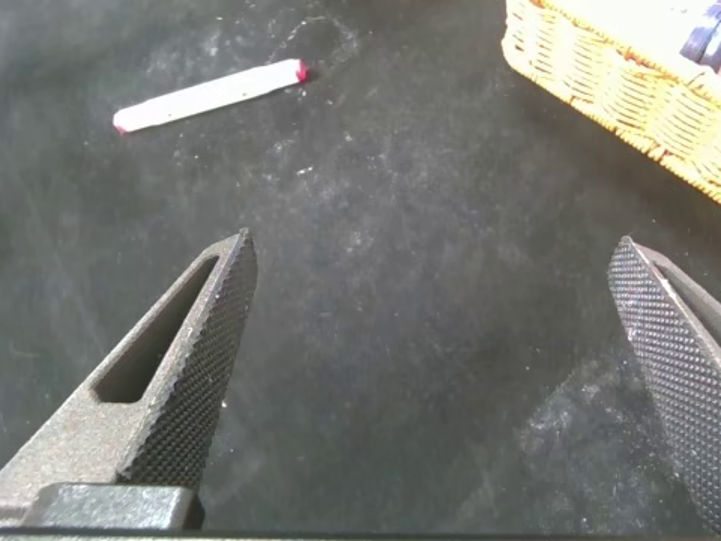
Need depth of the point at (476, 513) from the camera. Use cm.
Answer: Around 22.2 cm.
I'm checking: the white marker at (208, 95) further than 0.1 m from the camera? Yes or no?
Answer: yes
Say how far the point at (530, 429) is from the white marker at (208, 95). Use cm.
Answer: About 31.4 cm, straight-line.
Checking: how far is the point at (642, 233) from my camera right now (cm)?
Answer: That's 24.4 cm.
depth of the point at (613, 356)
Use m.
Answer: About 0.227 m from the camera.
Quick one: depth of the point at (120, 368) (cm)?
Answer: Roughly 9.1 cm from the viewpoint.
